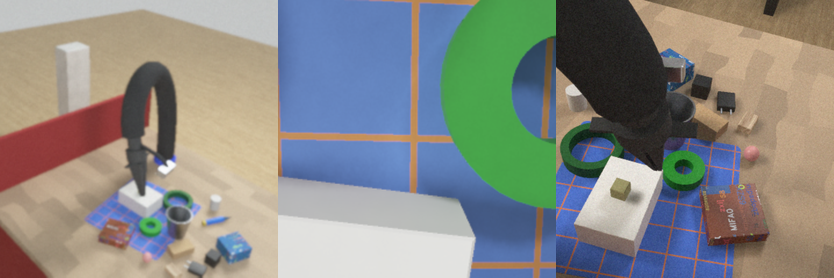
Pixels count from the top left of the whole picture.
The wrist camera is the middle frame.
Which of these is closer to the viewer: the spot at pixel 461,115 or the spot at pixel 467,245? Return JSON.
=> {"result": "spot at pixel 467,245"}
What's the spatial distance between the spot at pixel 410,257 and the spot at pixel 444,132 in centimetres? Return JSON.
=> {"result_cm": 5.9}
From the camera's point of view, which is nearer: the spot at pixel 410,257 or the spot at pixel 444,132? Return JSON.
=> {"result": "spot at pixel 410,257"}
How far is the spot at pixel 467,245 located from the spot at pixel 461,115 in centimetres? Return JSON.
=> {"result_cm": 4.4}
